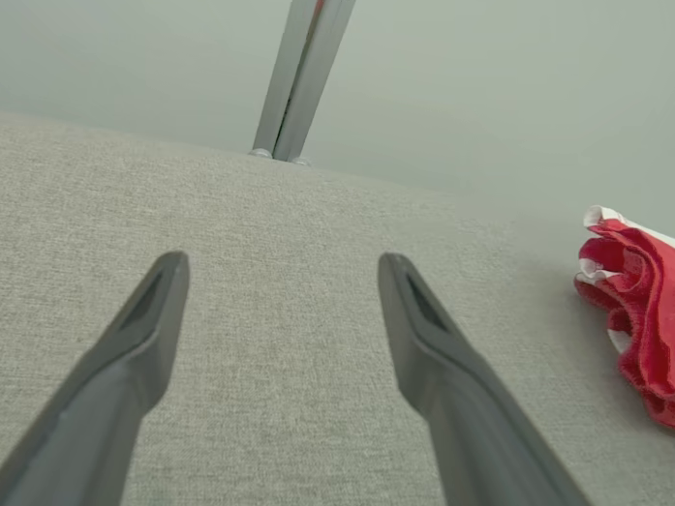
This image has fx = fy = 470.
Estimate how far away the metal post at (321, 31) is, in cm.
62.4
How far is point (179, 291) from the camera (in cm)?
9.6
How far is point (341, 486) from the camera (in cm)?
17.2
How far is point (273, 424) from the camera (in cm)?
18.4
